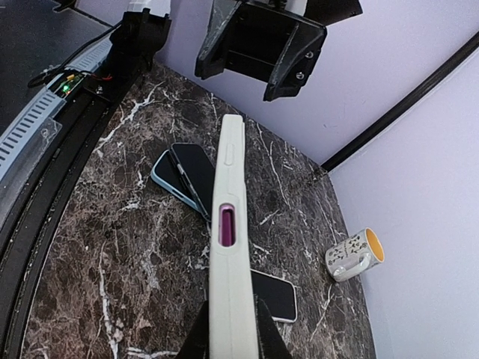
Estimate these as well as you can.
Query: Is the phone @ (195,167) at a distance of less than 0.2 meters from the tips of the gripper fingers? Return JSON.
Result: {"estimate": false}
